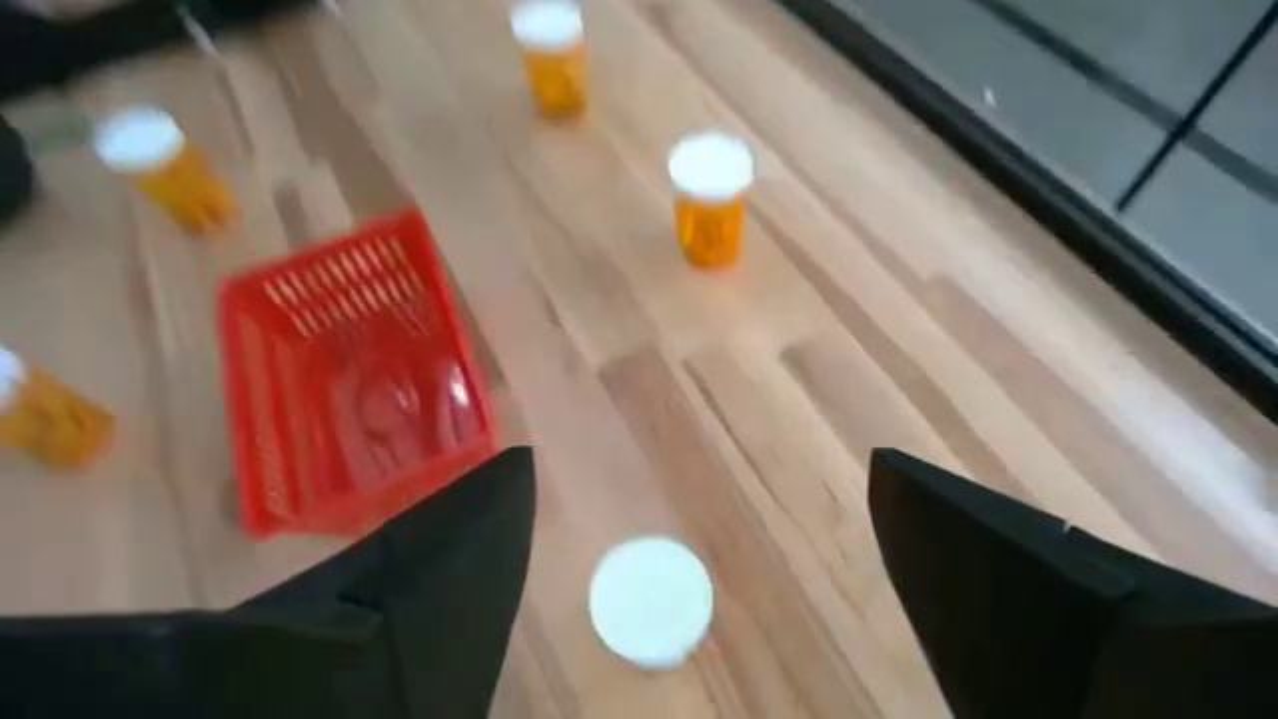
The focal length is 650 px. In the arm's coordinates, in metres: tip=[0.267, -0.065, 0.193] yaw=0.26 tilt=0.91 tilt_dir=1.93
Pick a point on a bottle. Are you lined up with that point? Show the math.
Bottle: at (54, 426)
Spot straight below the gripper: (732, 642)
Error right in the image ~ -0.344 m
Error up in the image ~ 0.102 m
Image right, in the arm's axes = (cos(yaw), sin(yaw)) = (cos(0.26), sin(0.26)) = (0.966, 0.257)
Image up, in the arm's axes = (-sin(yaw), cos(yaw)) = (-0.257, 0.966)
Move = error right * image right + error up * image up = -0.344 * (0.966, 0.257) + 0.102 * (-0.257, 0.966) = (-0.359, 0.010) m
Target = tip + move = (0.267, -0.065) + (-0.359, 0.010) = (-0.092, -0.055) m
Length of the move = sqrt((-0.359)**2 + 0.010**2) = 0.359 m
Lined up (within 0.02 m)? 0.359 >= 0.02, so no
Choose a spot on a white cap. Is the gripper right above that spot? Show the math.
White cap: at (649, 586)
Spot straight below the gripper: (732, 642)
Error right in the image ~ -0.028 m
Error up in the image ~ 0.011 m
Image right, in the arm's axes = (cos(yaw), sin(yaw)) = (cos(0.26), sin(0.26)) = (0.966, 0.257)
Image up, in the arm's axes = (-sin(yaw), cos(yaw)) = (-0.257, 0.966)
Move = error right * image right + error up * image up = -0.028 * (0.966, 0.257) + 0.011 * (-0.257, 0.966) = (-0.030, 0.003) m
Target = tip + move = (0.267, -0.065) + (-0.030, 0.003) = (0.237, -0.062) m
Length of the move = sqrt((-0.030)**2 + 0.003**2) = 0.030 m
Lined up (within 0.02 m)? 0.030 >= 0.02, so no
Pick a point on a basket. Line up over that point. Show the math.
Basket: at (356, 400)
Spot straight below the gripper: (732, 642)
Error right in the image ~ -0.199 m
Error up in the image ~ 0.124 m
Image right, in the arm's axes = (cos(yaw), sin(yaw)) = (cos(0.26), sin(0.26)) = (0.966, 0.257)
Image up, in the arm's axes = (-sin(yaw), cos(yaw)) = (-0.257, 0.966)
Move = error right * image right + error up * image up = -0.199 * (0.966, 0.257) + 0.124 * (-0.257, 0.966) = (-0.224, 0.069) m
Target = tip + move = (0.267, -0.065) + (-0.224, 0.069) = (0.043, 0.004) m
Length of the move = sqrt((-0.224)**2 + 0.069**2) = 0.234 m
Already lined up (within 0.02 m)? 0.234 >= 0.02, so no
